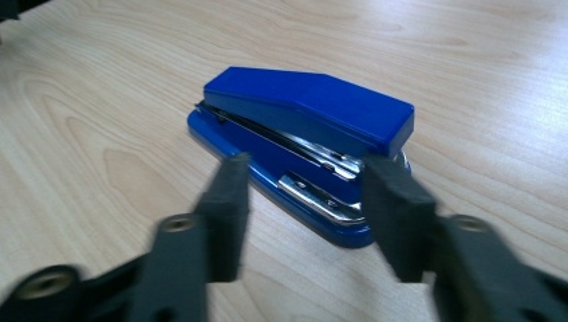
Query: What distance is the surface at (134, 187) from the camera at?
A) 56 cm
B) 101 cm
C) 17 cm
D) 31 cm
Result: C
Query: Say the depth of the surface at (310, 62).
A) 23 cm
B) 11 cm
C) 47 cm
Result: A
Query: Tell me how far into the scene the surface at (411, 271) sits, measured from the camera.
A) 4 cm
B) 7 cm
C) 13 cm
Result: B
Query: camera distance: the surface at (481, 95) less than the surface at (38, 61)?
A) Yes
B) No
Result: A
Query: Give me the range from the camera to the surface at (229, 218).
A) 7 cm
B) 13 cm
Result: A
